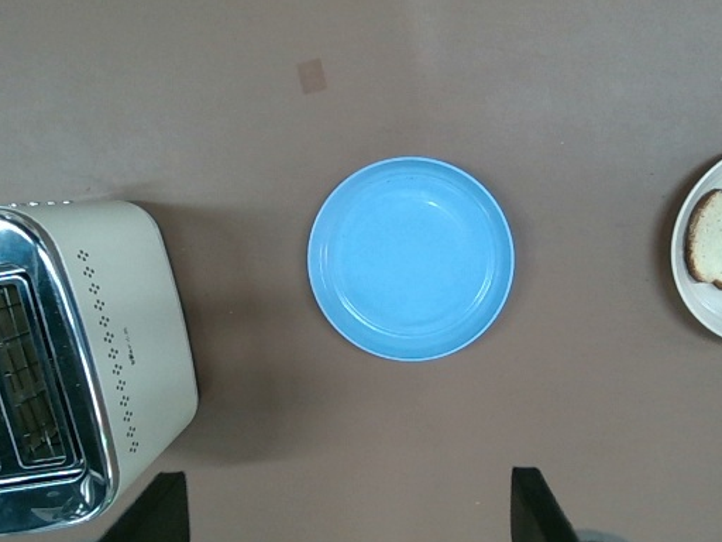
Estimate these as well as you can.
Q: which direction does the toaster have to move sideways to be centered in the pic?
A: right
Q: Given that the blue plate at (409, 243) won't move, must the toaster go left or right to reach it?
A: right
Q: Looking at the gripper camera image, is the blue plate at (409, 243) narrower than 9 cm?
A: no
